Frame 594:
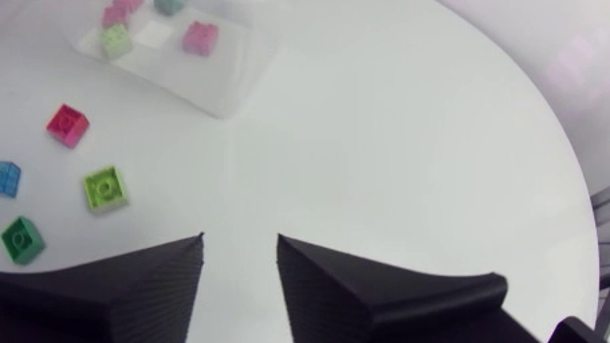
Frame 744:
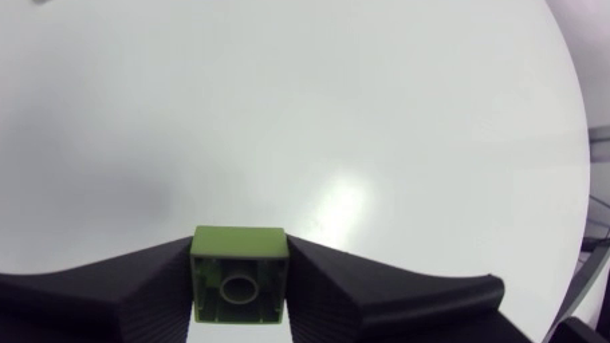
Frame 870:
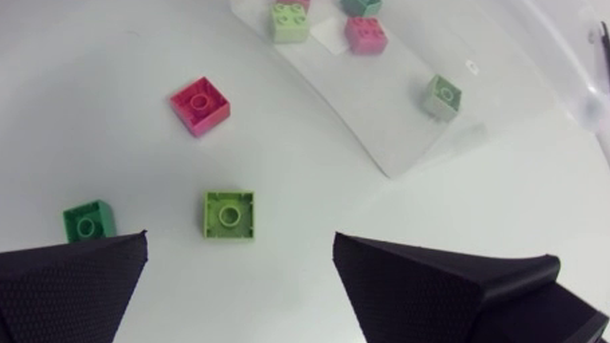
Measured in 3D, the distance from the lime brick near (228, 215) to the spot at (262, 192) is 34mm.
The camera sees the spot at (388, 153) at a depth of 221mm.
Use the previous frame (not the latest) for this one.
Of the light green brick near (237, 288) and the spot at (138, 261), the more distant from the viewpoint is the light green brick near (237, 288).
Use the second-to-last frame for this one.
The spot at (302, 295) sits 79mm from the camera.
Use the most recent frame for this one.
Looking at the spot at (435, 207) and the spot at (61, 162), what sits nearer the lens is the spot at (61, 162).
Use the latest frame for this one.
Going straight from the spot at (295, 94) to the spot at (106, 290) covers 211mm.
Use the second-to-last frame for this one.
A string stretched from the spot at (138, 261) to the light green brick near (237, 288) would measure 42mm.
